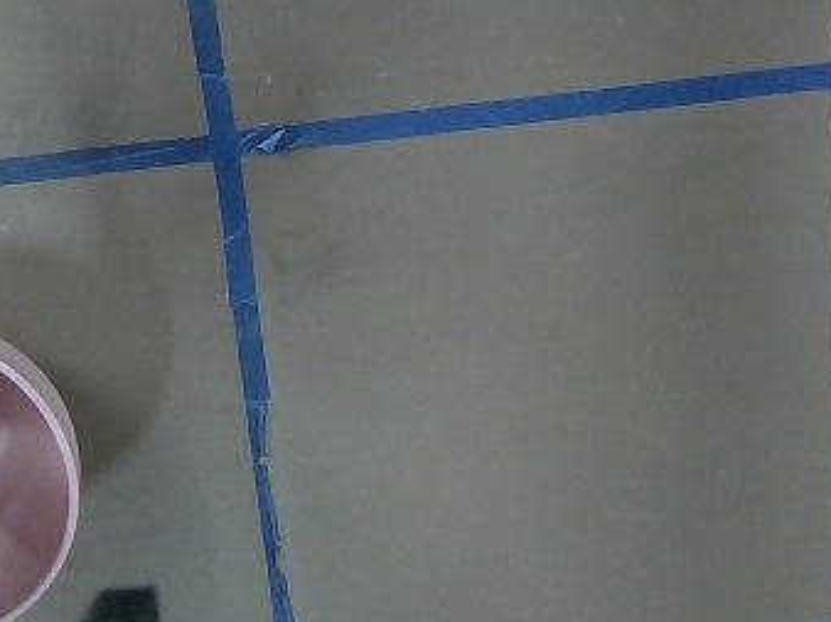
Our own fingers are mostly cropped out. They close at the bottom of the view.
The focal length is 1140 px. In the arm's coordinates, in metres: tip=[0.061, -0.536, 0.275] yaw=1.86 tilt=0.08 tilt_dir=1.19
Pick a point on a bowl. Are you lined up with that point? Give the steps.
Bowl: pixel (30, 429)
Spot straight below the gripper: (407, 240)
Error right in the picture ≈ -0.141 m
Error up in the picture ≈ -0.063 m
Picture right, in the arm's axes = (cos(yaw), sin(yaw)) = (cos(1.86), sin(1.86)) = (-0.285, 0.958)
Picture up, in the arm's axes = (-sin(yaw), cos(yaw)) = (-0.958, -0.285)
Move = error right * picture right + error up * picture up = -0.141 * (-0.285, 0.958) + (-0.063) * (-0.958, -0.285) = (0.101, -0.117) m
New position = tip + move = (0.061, -0.536) + (0.101, -0.117) = (0.162, -0.653) m
Length of the move = sqrt(0.101^2 + (-0.117)^2) = 0.155 m
Lined up (within 0.02 m)? 0.155 >= 0.02, so no
